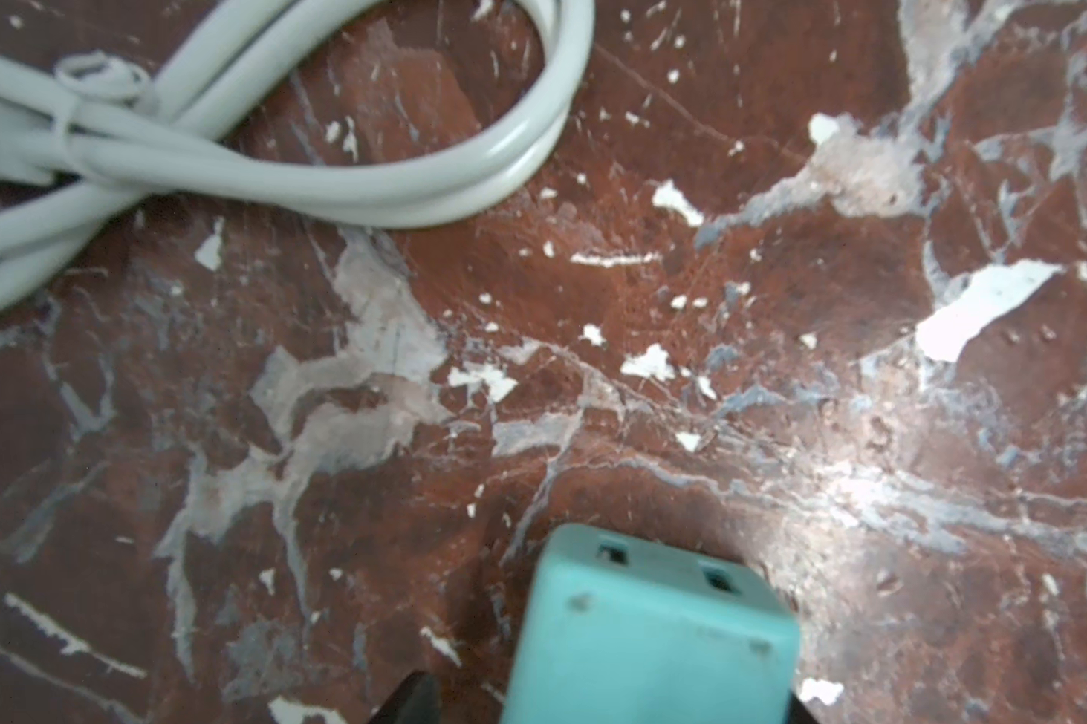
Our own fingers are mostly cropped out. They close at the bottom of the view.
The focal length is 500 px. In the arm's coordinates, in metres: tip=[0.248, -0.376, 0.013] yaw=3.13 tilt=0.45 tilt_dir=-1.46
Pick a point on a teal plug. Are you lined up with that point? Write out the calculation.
Teal plug: at (647, 667)
Spot straight below the gripper: (590, 705)
Gap right in the picture ≈ 0.009 m
Gap up in the picture ≈ 0.018 m
Picture right, in the arm's axes = (cos(yaw), sin(yaw)) = (cos(3.13), sin(3.13)) = (-1.000, 0.012)
Picture up, in the arm's axes = (-sin(yaw), cos(yaw)) = (-0.012, -1.000)
Move = gap right · picture right + gap up · picture up = 0.009 · (-1.000, 0.012) + 0.018 · (-0.012, -1.000) = (-0.009, -0.018) m
Goal = tip + move = (0.248, -0.376) + (-0.009, -0.018) = (0.239, -0.394) m
Distance to move = √((-0.009)² + (-0.018)²) = 0.02012 m
Lined up (within 0.02 m)? 0.02012 ≥ 0.02, so no
